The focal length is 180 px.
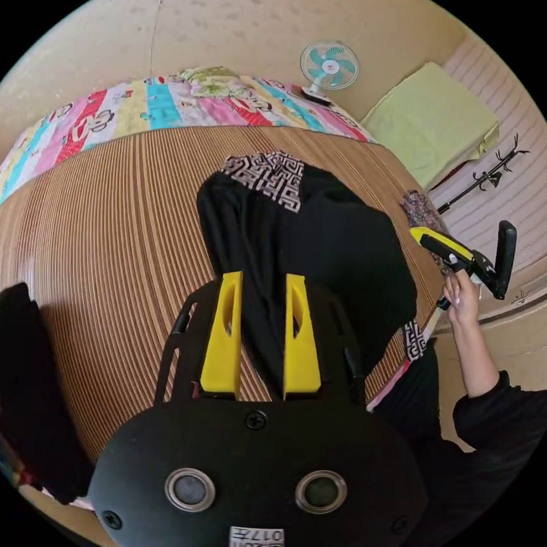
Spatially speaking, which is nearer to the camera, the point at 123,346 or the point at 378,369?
the point at 123,346

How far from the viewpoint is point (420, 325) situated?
1.500 ft

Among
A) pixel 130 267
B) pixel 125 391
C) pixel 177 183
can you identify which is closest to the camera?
pixel 125 391

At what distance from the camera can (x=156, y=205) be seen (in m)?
0.323

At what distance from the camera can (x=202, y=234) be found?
12.98 inches

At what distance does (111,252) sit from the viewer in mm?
256

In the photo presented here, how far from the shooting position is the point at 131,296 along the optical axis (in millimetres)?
248

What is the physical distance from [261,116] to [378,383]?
1.022 m

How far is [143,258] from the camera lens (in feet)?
0.911

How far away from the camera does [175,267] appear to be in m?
0.292

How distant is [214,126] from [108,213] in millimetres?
470

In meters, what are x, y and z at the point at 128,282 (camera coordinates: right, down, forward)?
(-0.251, 0.014, 0.253)

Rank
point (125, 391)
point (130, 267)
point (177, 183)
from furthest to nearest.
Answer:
point (177, 183)
point (130, 267)
point (125, 391)

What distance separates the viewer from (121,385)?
0.189 metres

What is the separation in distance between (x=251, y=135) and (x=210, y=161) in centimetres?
22.8

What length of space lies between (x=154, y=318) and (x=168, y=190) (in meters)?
0.280

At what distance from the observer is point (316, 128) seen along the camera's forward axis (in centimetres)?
72.8

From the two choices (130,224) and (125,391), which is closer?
(125,391)

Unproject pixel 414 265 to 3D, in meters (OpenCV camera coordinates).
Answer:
(0.515, -0.031, 0.551)

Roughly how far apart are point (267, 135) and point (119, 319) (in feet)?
2.327

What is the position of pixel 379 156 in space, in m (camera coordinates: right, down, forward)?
(0.632, -0.690, 0.845)

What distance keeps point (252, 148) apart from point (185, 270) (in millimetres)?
454

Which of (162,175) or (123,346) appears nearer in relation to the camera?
(123,346)
